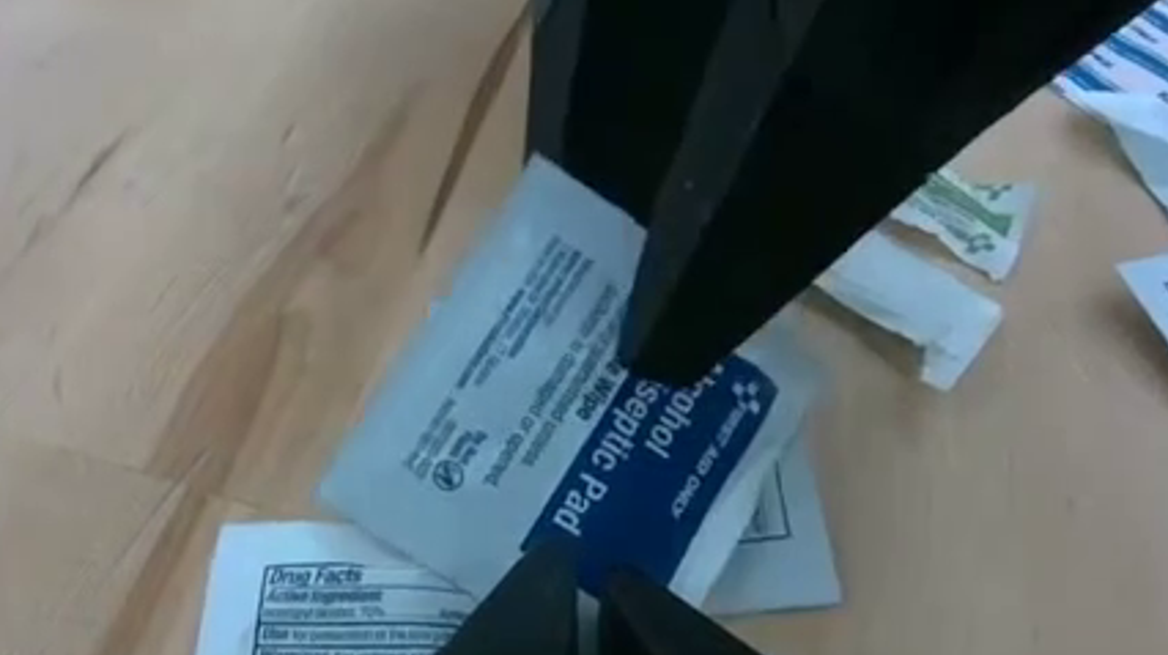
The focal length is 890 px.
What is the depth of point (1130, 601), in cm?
12.0
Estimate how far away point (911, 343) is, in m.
0.14
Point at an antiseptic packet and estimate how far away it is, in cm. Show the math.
Pixel: (640, 467)
Edges: (424, 325), (741, 530)
Size in the image = √((741 - 424)² + (530 - 325)²) = 378 px
True size ≈ 4.8 cm
Depth = focal length · true size / size in the image = 890 · 4.8 / 378 = 11.3 cm
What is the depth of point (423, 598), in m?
0.11
